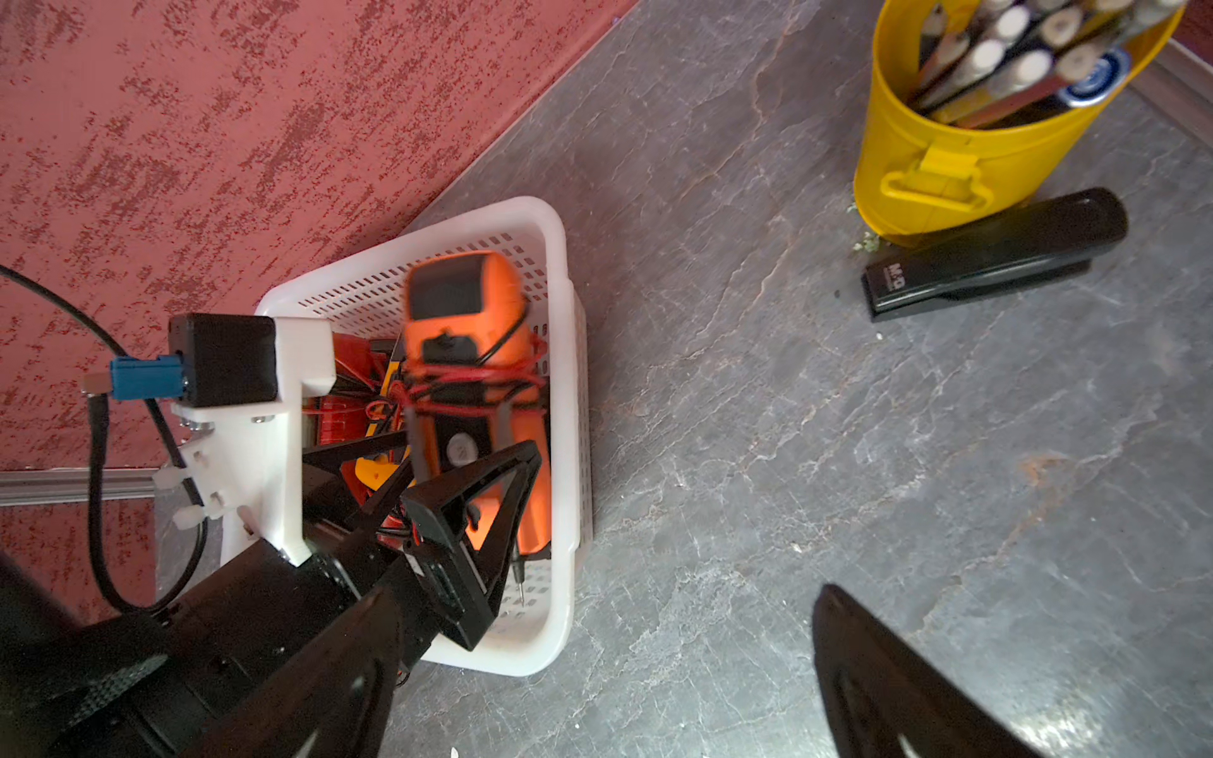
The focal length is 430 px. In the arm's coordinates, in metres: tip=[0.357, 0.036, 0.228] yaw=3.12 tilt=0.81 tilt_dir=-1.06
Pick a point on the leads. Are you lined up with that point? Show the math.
Leads: at (472, 376)
Going straight down, the gripper lands at: (754, 520)
Error right in the image ≈ -0.126 m
Error up in the image ≈ 0.076 m
Image right, in the arm's axes = (cos(yaw), sin(yaw)) = (cos(3.12), sin(3.12)) = (-1.000, 0.022)
Image up, in the arm's axes = (-sin(yaw), cos(yaw)) = (-0.022, -1.000)
Move = error right × image right + error up × image up = -0.126 × (-1.000, 0.022) + 0.076 × (-0.022, -1.000) = (0.124, -0.079) m
Target = tip + move = (0.357, 0.036) + (0.124, -0.079) = (0.481, -0.043) m
Length of the move = √(0.124² + (-0.079)²) = 0.147 m
Lined up (within 0.02 m)? 0.147 ≥ 0.02, so no
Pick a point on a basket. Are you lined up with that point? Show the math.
Basket: at (557, 262)
Going straight down, the gripper lands at: (754, 520)
Error right in the image ≈ -0.087 m
Error up in the image ≈ 0.142 m
Image right, in the arm's axes = (cos(yaw), sin(yaw)) = (cos(3.12), sin(3.12)) = (-1.000, 0.022)
Image up, in the arm's axes = (-sin(yaw), cos(yaw)) = (-0.022, -1.000)
Move = error right × image right + error up × image up = -0.087 × (-1.000, 0.022) + 0.142 × (-0.022, -1.000) = (0.084, -0.144) m
Target = tip + move = (0.357, 0.036) + (0.084, -0.144) = (0.441, -0.108) m
Length of the move = √(0.084² + (-0.144)²) = 0.167 m
Lined up (within 0.02 m)? 0.167 ≥ 0.02, so no
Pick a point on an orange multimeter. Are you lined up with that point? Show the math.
Orange multimeter: at (469, 327)
Going straight down, the gripper lands at: (754, 520)
Error right in the image ≈ -0.125 m
Error up in the image ≈ 0.101 m
Image right, in the arm's axes = (cos(yaw), sin(yaw)) = (cos(3.12), sin(3.12)) = (-1.000, 0.022)
Image up, in the arm's axes = (-sin(yaw), cos(yaw)) = (-0.022, -1.000)
Move = error right × image right + error up × image up = -0.125 × (-1.000, 0.022) + 0.101 × (-0.022, -1.000) = (0.123, -0.104) m
Target = tip + move = (0.357, 0.036) + (0.123, -0.104) = (0.480, -0.068) m
Length of the move = √(0.123² + (-0.104)²) = 0.161 m
Lined up (within 0.02 m)? 0.161 ≥ 0.02, so no
